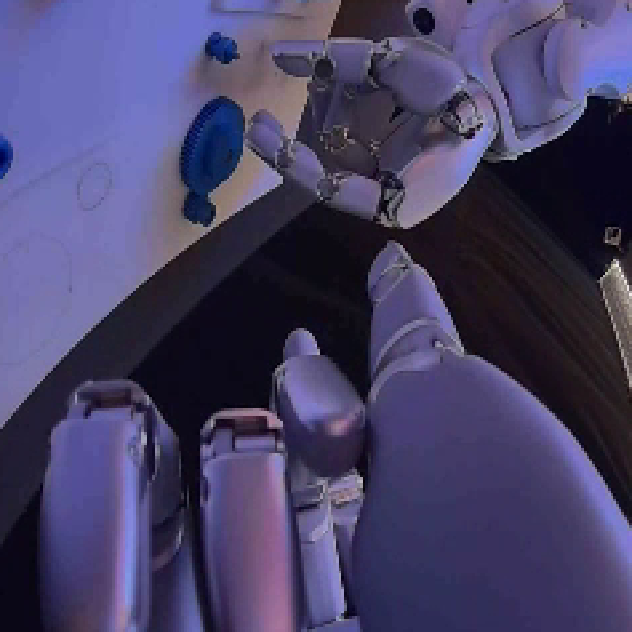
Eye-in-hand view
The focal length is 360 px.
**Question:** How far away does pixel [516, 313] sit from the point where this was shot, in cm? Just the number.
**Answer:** 135.4

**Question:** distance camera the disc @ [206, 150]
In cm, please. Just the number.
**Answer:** 25.5

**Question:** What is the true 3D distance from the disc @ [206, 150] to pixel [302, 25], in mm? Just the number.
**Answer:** 126

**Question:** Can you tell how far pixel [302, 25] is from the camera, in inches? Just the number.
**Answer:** 11.2

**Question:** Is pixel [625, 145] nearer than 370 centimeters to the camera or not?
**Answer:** Yes

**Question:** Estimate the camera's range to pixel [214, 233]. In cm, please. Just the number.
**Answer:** 36.0

